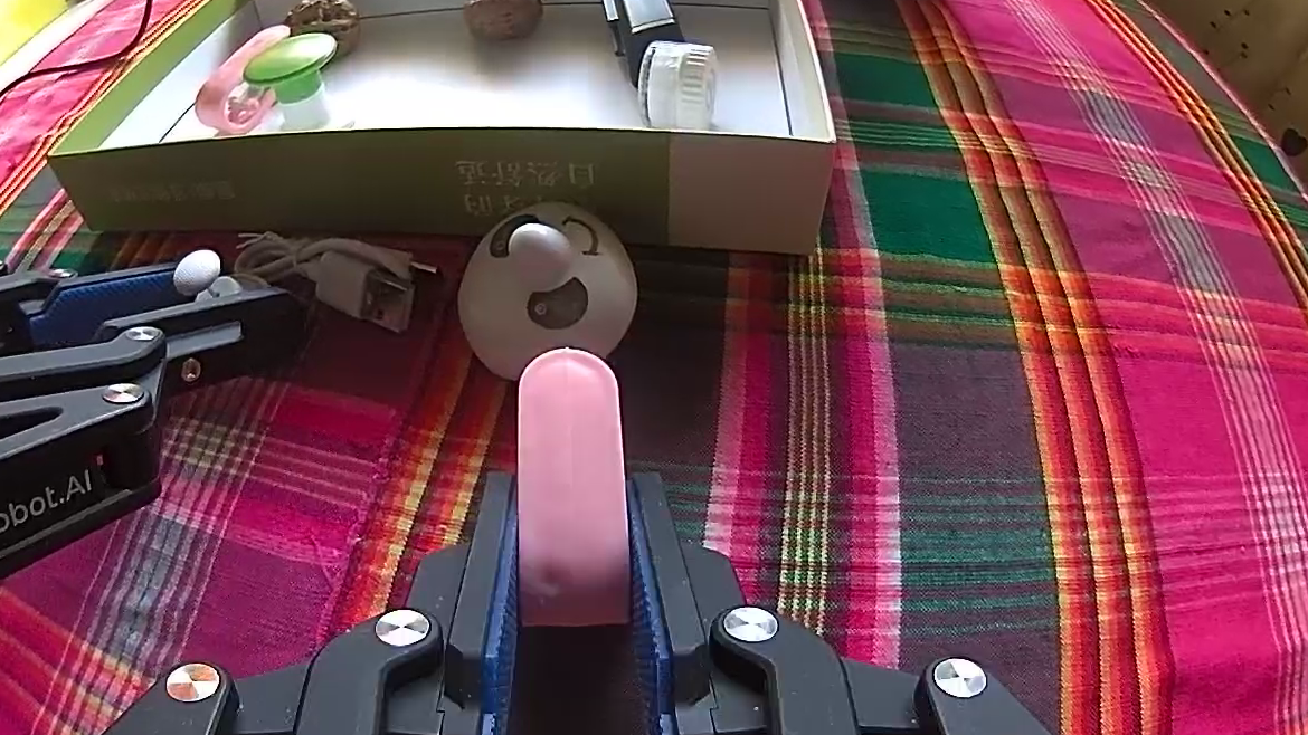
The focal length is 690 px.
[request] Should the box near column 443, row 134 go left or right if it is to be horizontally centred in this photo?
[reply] Right
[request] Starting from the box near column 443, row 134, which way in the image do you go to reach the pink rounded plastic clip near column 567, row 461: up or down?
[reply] Down
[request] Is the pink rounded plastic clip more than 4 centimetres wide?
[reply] Nope
